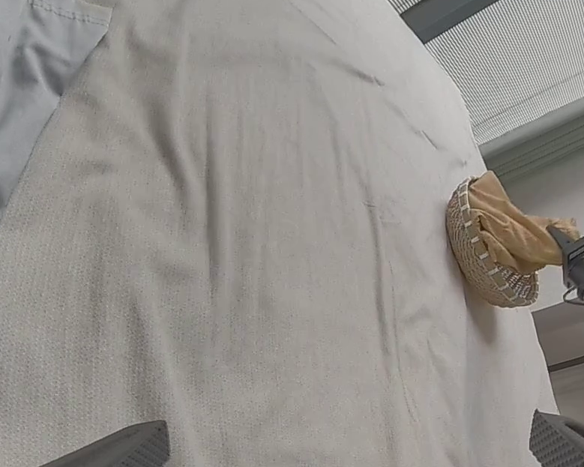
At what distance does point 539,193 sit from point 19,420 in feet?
7.53

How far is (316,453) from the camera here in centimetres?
28.4

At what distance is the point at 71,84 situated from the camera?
9.55 inches

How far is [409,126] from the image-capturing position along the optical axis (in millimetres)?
749

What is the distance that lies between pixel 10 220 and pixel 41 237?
19mm

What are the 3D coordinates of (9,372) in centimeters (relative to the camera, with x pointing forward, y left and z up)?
(16.2, 13.9, -6.7)

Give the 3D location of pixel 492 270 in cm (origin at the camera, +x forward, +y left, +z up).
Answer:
(60.1, -33.7, -6.3)

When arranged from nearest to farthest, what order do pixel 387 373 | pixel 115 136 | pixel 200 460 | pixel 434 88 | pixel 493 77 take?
pixel 200 460 → pixel 115 136 → pixel 387 373 → pixel 434 88 → pixel 493 77

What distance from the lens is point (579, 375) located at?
1.96 m

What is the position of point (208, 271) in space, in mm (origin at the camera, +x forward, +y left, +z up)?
(279, 60, -27)

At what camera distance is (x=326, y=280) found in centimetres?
37.6

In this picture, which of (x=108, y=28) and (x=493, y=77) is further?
(x=493, y=77)

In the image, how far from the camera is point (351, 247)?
0.43 m

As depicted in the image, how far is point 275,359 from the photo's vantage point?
0.965 feet

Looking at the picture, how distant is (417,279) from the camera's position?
1.683 ft

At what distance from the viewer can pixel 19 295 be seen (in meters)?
0.18

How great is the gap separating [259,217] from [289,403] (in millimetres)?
156

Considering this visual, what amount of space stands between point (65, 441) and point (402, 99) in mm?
810

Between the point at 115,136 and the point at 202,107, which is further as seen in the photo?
the point at 202,107

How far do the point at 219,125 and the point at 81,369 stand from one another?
229 mm

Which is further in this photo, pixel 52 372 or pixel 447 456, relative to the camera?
pixel 447 456

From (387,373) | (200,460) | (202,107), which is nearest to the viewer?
(200,460)

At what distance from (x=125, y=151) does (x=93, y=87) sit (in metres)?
0.05
